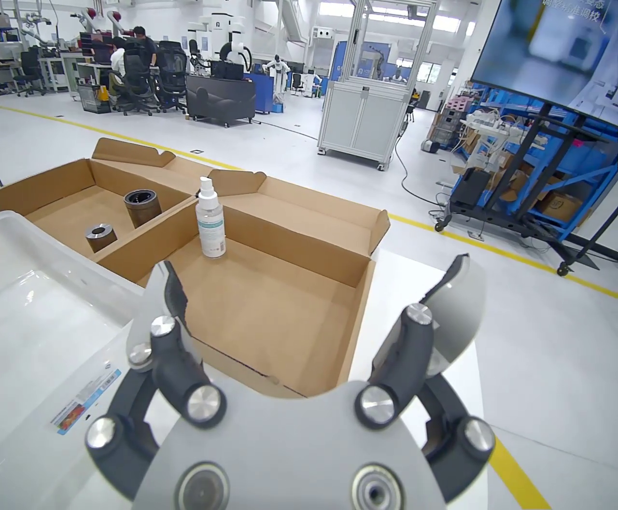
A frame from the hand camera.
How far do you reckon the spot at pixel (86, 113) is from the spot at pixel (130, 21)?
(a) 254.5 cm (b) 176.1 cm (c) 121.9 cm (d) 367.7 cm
(d)
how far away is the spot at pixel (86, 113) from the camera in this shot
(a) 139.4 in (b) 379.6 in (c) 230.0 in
(a)
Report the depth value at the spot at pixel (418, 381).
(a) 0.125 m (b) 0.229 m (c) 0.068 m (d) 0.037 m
(c)
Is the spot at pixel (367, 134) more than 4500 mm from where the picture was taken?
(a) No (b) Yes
(a)
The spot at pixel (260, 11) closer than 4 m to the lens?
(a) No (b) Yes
(a)
